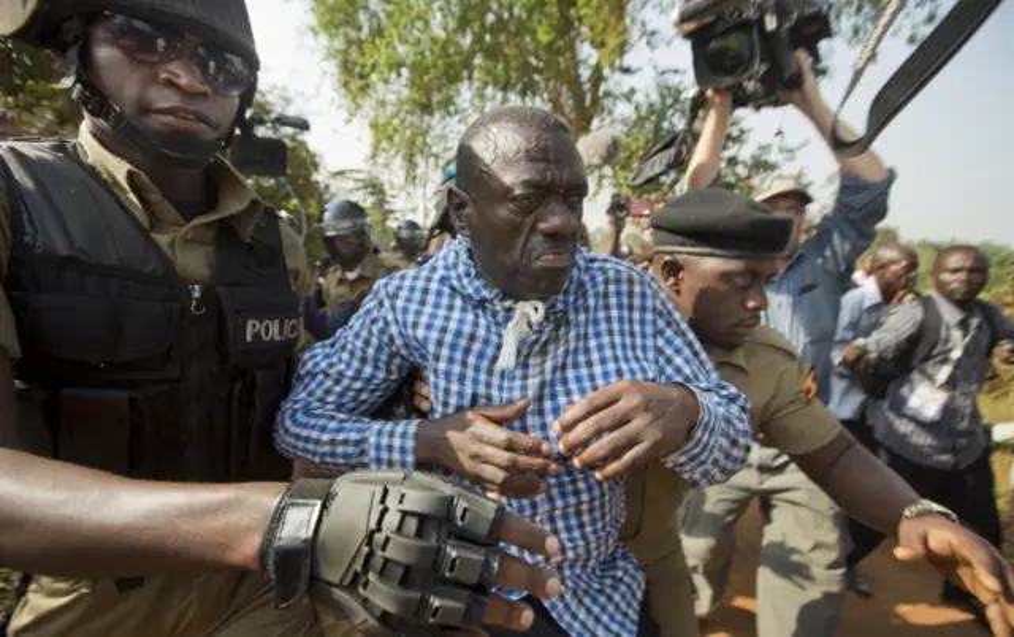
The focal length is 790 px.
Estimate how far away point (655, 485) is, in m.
1.64
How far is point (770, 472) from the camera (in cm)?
255.8
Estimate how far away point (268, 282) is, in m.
1.52
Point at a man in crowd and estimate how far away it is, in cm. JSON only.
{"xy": [854, 325], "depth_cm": 329.0}
